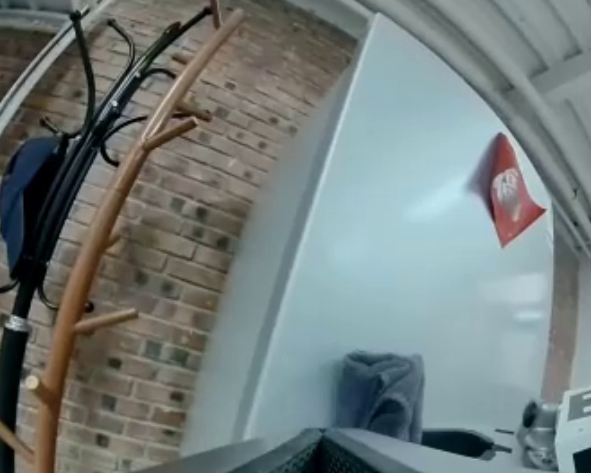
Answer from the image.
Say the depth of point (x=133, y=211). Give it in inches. 28.7
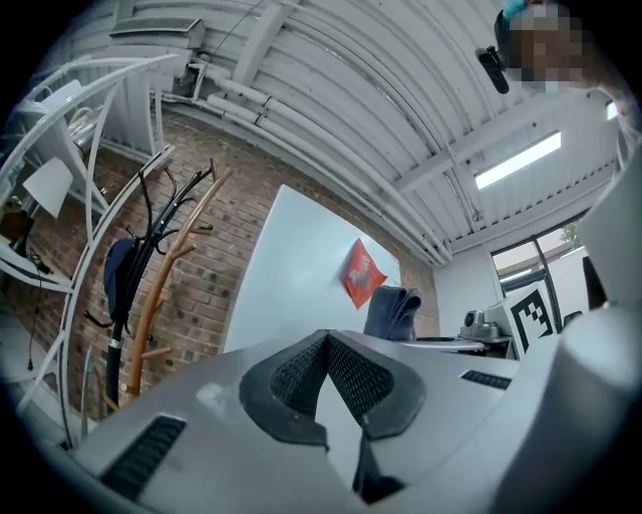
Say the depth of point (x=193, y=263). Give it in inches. 25.2
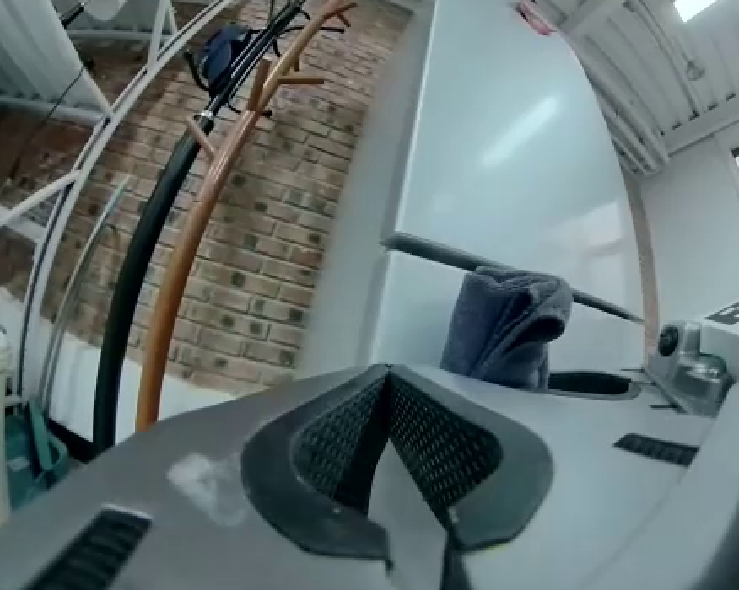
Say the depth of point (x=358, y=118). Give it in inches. 32.9
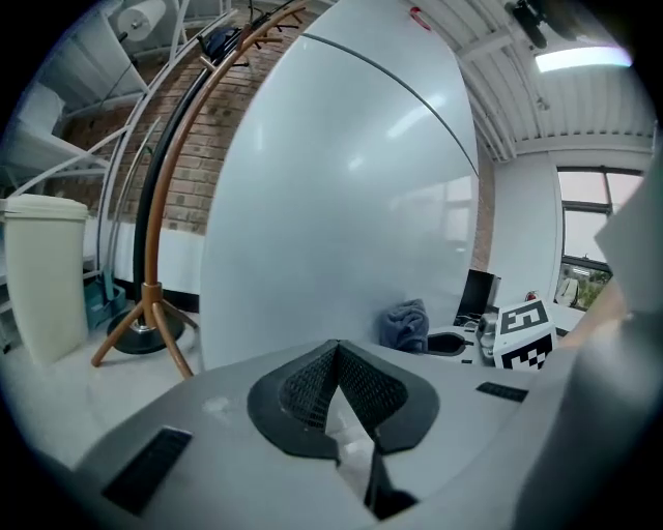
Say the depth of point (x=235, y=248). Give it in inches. 4.7
